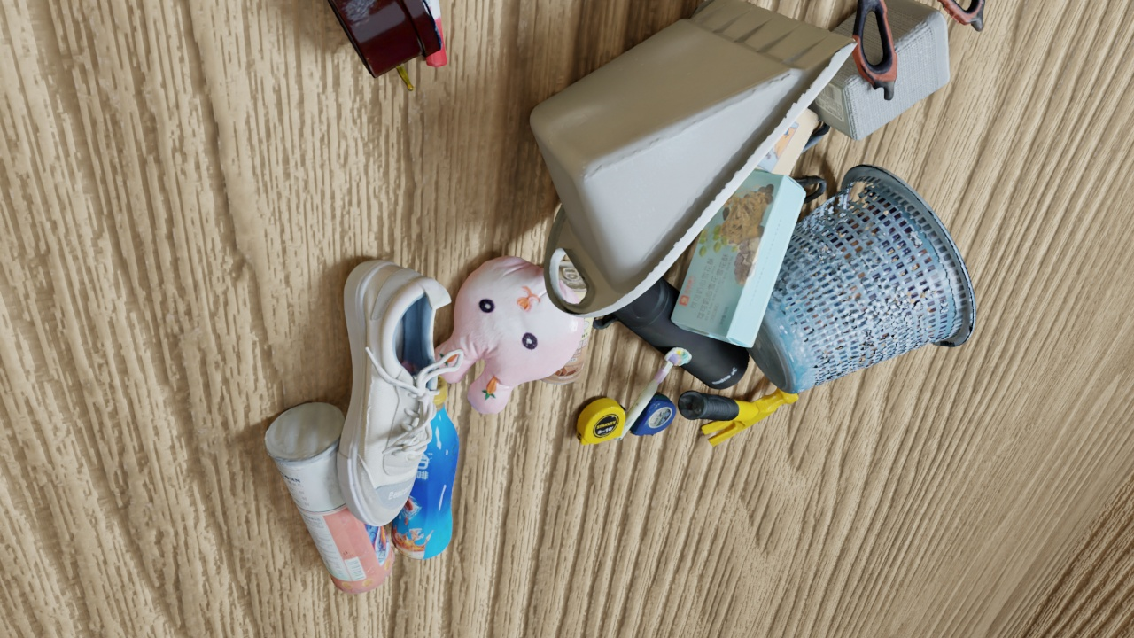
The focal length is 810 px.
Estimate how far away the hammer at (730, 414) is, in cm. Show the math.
Opposite edges: (677, 403), (795, 401)
Physical size parallel to the image plane ≈ 14.4 cm
Size in pixels = √((795 − 677)² + (403 − 401)²) = 118 px
Distance from the camera = focal length × physical size ÷ size in pixels = 810 × 14.4 ÷ 118 = 98.8 cm
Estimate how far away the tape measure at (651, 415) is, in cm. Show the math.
Opposite edges: (667, 396), (639, 436)
Physical size parallel to the image plane ≈ 6.0 cm
Size in pixels = √((667 − 639)² + (436 − 396)²) = 49 px
Distance from the camera = focal length × physical size ÷ size in pixels = 810 × 6.0 ÷ 49 = 99.2 cm
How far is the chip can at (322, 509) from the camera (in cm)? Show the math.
Opposite edges: (295, 406), (364, 592)
Physical size parallel to the image plane ≈ 19.2 cm
Size in pixels = √((364 − 295)² + (592 − 406)²) = 198 px
Distance from the camera = focal length × physical size ÷ size in pixels = 810 × 19.2 ÷ 198 = 78.5 cm
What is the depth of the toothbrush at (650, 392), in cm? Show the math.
Opposite edges: (690, 353), (618, 437)
Physical size parallel to the image plane ≈ 12.7 cm
Size in pixels = √((690 − 618)² + (437 − 353)²) = 111 px
Distance from the camera = focal length × physical size ÷ size in pixels = 810 × 12.7 ÷ 111 = 92.7 cm
